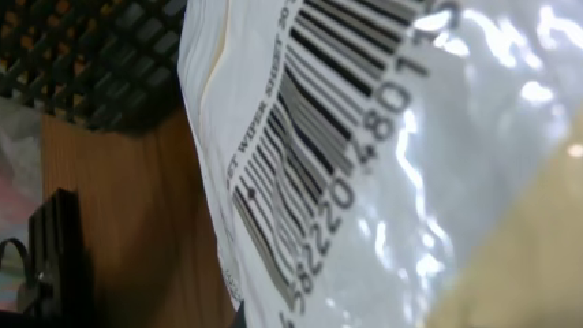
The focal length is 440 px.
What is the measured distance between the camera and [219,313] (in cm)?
35.2

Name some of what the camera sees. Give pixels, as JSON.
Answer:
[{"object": "barcode", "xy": [331, 101]}, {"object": "bag", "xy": [433, 129]}]

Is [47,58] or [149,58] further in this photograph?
[149,58]

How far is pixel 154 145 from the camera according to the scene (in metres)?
0.50

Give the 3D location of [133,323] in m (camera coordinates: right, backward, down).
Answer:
(-0.141, -0.402, 0.142)

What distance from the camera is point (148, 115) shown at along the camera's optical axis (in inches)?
19.30

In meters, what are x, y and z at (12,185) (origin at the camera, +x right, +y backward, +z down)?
(-0.590, -0.936, 0.044)

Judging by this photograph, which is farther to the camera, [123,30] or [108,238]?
[108,238]

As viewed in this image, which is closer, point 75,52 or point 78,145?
point 75,52

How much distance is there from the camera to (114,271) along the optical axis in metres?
0.45

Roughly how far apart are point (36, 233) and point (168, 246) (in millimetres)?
221

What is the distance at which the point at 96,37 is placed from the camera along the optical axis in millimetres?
392

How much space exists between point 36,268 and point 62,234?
0.142 feet

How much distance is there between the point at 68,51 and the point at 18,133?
1.937ft

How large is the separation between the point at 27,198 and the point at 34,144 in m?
0.14

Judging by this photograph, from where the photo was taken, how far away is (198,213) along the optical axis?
0.41 metres

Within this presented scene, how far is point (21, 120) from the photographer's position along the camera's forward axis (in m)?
0.86

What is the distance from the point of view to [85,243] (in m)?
0.50
